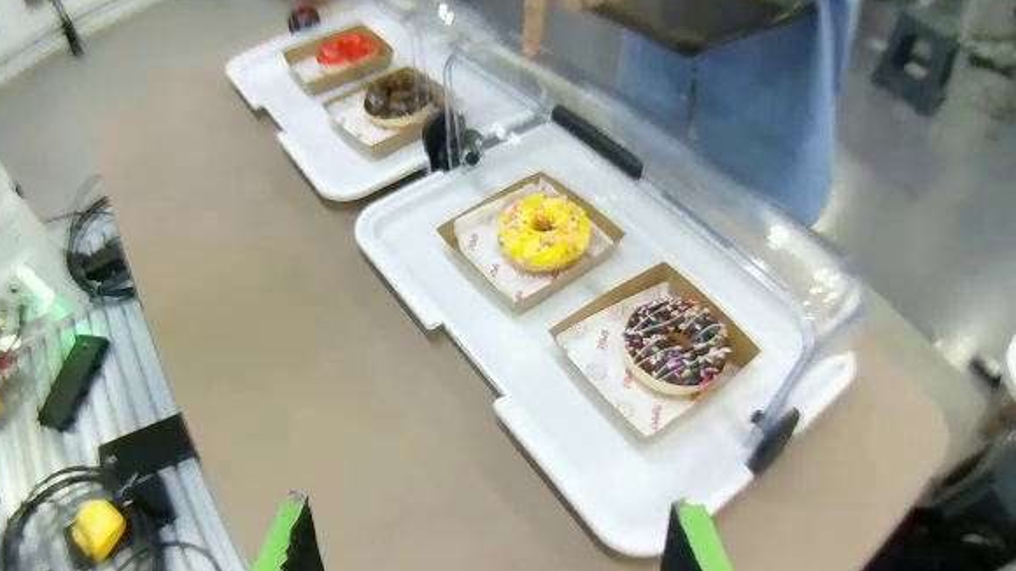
<question>Is the width of the yellow donut larger than 2 in? Write 1 for yes and 0 for no.</question>
<answer>1</answer>
<question>Using the white tray at [620, 479] as the origin, is the yellow donut up or down along the image's vertical axis?</question>
<answer>Up</answer>
<question>To reach the yellow donut, which vertical direction in the picture must the cardboard box at [589, 337] travel?</question>
<answer>Up</answer>
